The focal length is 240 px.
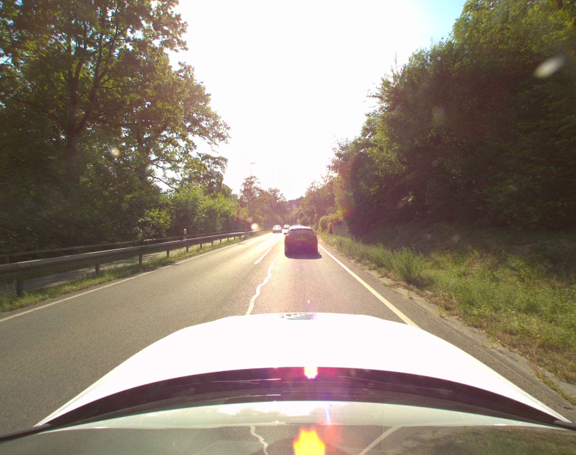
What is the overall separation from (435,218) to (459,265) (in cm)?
553

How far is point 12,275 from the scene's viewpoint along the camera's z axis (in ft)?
16.7

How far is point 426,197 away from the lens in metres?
10.3

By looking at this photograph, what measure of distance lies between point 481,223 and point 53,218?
16.2 m

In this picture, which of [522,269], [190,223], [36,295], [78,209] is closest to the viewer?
[522,269]

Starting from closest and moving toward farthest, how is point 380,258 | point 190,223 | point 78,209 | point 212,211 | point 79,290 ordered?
point 79,290, point 380,258, point 78,209, point 190,223, point 212,211

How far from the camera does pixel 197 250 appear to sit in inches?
566

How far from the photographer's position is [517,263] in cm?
509

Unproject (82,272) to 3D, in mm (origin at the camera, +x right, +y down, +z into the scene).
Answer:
(-7279, 1556, 8680)

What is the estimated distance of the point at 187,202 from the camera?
839 inches

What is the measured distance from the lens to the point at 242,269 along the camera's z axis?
8382mm

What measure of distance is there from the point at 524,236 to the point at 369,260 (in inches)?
179

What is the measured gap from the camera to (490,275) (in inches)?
210

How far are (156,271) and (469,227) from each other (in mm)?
11271

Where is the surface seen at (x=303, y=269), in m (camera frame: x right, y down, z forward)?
(0.52, 1.40, 8.08)

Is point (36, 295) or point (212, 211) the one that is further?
point (212, 211)

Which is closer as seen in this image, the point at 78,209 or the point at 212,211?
the point at 78,209

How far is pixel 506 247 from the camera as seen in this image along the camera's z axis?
6.05 meters

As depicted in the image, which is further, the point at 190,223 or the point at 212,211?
the point at 212,211

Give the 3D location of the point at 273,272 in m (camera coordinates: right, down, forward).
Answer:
(-0.45, 1.42, 7.71)

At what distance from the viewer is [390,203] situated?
1495 cm

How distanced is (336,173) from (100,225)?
589 inches

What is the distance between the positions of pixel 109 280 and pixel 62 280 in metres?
1.57
